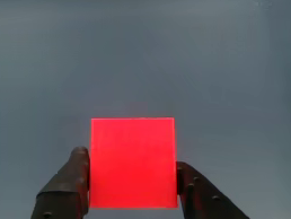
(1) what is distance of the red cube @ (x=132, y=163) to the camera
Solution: Approx. 0.119 metres
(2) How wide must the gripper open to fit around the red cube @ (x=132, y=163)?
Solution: Approx. 0.036 metres
